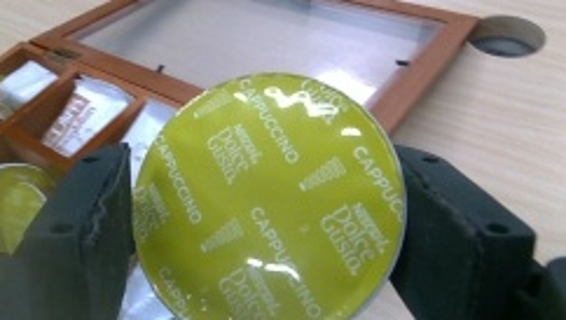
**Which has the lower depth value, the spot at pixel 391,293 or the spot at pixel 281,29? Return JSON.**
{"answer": "spot at pixel 391,293"}

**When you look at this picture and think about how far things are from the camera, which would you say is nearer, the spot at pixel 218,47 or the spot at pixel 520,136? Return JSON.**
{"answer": "spot at pixel 520,136"}

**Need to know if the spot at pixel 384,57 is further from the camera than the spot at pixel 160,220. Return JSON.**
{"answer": true}

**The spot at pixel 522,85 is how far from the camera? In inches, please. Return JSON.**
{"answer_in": 13.6}

